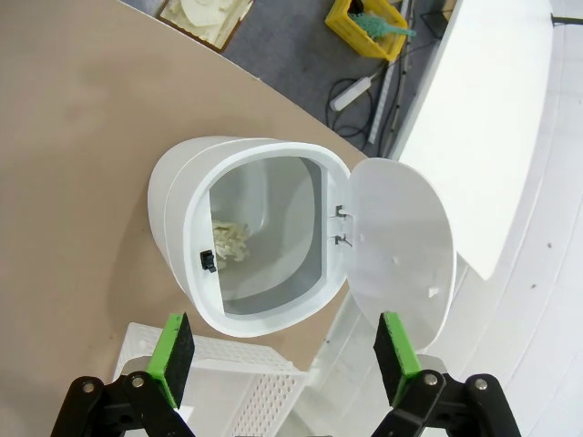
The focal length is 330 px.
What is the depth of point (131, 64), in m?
0.24
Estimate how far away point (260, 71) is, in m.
1.20
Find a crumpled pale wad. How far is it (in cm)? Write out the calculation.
Location: (232, 242)
Edges: (230, 222), (233, 260)
Span in the image = √((233 − 230)² + (260 − 222)²) = 38 px
Actual span ≈ 4.1 cm
Depth = focal length × actual span / span in the image = 330 × 4.1 / 38 = 35.6 cm
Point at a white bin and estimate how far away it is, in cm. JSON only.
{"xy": [183, 227], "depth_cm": 17.7}
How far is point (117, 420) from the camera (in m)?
0.08
